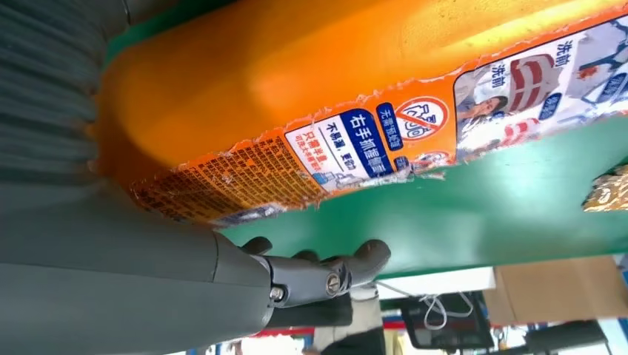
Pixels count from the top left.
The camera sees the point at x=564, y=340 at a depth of 63.5 cm.
